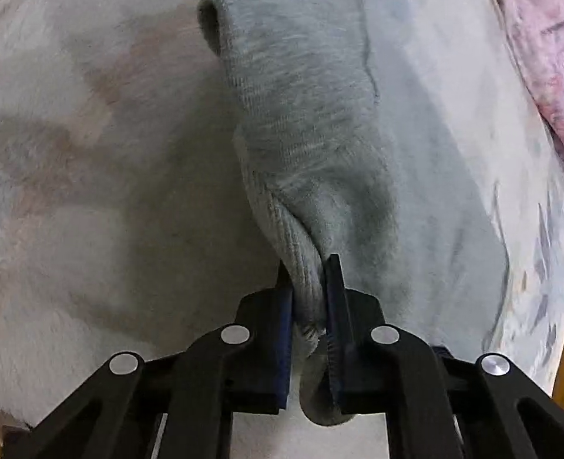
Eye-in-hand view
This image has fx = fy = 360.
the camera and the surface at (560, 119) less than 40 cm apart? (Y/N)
N.
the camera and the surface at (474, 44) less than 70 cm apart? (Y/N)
Y.
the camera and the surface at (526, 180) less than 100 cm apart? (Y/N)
Y.
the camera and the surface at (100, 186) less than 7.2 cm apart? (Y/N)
N.
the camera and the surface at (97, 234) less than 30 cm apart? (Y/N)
Y.
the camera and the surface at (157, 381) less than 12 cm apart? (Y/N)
Y.
